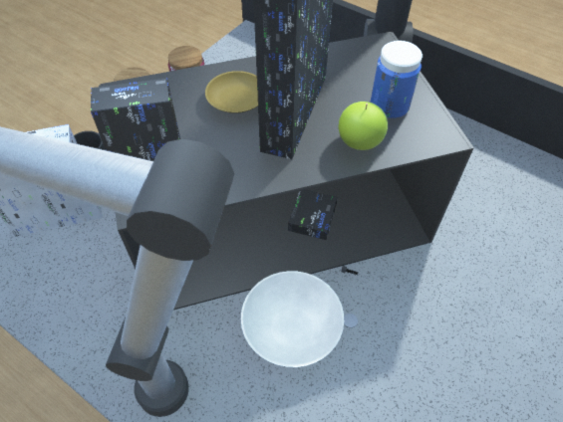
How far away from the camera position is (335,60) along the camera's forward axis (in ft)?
2.911

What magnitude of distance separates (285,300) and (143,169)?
1.846 ft

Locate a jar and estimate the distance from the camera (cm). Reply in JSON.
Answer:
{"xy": [396, 78], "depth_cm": 73.4}

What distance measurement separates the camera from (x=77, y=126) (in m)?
2.195

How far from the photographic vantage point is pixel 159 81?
22.40 inches

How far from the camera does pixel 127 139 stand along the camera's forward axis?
58.2 centimetres

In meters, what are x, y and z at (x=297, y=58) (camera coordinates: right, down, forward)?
(0.019, -0.183, 0.616)

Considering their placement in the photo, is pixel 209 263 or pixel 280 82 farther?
pixel 209 263

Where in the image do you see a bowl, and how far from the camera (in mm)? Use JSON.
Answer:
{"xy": [292, 318], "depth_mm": 882}

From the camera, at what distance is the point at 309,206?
988 mm

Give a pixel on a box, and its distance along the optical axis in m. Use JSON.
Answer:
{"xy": [312, 214], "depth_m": 0.977}

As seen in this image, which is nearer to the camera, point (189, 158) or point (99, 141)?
point (189, 158)

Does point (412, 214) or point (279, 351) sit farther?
point (412, 214)

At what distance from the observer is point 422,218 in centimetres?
98.5

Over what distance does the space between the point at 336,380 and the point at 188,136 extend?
0.448m

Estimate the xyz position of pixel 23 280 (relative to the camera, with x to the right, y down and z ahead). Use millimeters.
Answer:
(-464, 124, 929)

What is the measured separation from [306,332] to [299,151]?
31.2cm

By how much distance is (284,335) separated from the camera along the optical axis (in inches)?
34.04

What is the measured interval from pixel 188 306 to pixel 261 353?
0.170m

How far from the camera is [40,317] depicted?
34.88 inches
